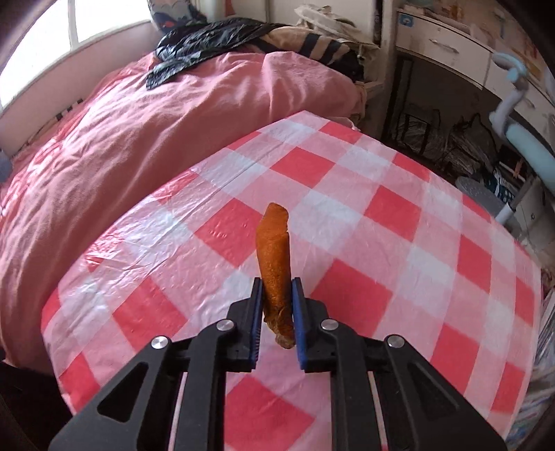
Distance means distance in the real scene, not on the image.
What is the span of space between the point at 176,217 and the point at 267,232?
0.12m

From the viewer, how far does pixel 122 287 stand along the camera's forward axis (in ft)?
0.49

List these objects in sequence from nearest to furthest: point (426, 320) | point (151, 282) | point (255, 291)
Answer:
point (255, 291), point (426, 320), point (151, 282)

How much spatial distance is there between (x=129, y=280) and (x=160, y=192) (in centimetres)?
10.8

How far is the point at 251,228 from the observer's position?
0.611 feet

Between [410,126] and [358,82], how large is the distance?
2.029 ft

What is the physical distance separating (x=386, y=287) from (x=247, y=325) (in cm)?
12.0

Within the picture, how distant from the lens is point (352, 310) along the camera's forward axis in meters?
0.14

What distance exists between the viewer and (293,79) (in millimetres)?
342

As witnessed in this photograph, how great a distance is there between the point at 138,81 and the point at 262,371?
0.69m

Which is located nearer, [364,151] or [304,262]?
[304,262]

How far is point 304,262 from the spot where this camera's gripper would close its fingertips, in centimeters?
4.4

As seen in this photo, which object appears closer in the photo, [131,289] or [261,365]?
[261,365]

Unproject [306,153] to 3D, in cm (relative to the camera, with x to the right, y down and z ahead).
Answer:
(3.6, -9.7, 24.8)

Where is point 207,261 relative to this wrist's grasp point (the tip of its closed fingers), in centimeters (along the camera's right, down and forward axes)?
(-5.8, -1.4, 3.9)

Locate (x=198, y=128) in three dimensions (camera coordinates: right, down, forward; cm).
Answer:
(-10.7, -14.2, 25.1)

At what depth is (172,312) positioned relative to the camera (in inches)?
5.56

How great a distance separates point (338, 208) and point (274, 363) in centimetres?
14.5

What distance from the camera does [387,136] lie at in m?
1.02

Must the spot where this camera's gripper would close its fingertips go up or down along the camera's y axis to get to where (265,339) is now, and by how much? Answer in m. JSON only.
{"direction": "down", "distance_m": 0.035}

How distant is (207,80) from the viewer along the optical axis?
13.91 inches

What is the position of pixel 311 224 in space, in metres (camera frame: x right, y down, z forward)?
(0.030, -0.008, 0.187)

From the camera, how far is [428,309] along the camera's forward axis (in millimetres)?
134

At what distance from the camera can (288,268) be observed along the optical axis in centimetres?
12.1

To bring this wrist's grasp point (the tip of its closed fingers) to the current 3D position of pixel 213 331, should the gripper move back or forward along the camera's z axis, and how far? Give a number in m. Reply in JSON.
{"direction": "back", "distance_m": 0.055}

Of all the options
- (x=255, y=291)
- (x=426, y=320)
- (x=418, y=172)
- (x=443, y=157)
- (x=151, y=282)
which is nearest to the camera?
(x=255, y=291)

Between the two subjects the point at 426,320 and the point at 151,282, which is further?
the point at 151,282
